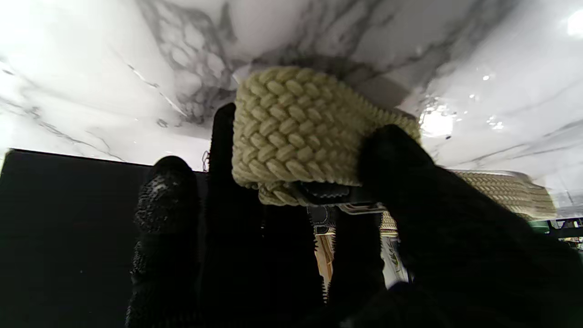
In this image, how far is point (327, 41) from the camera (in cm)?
7.2

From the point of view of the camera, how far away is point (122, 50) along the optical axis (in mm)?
73

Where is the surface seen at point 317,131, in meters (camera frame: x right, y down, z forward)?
(0.009, -0.010, 0.073)

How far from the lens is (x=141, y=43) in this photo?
7.1 cm

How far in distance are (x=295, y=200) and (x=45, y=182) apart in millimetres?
151

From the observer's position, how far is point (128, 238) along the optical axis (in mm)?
150

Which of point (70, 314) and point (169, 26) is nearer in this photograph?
point (169, 26)

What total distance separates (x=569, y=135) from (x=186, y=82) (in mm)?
203

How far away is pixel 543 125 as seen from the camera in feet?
0.410

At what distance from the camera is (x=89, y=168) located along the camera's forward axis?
0.497 ft

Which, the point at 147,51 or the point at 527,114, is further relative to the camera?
the point at 527,114

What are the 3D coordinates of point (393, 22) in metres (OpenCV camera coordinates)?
(0.029, -0.039, 0.066)

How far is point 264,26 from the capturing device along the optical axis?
2.61 inches

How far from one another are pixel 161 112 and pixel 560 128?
20.1 centimetres

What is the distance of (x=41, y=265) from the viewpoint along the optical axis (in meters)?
0.129

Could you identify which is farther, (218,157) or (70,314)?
(70,314)
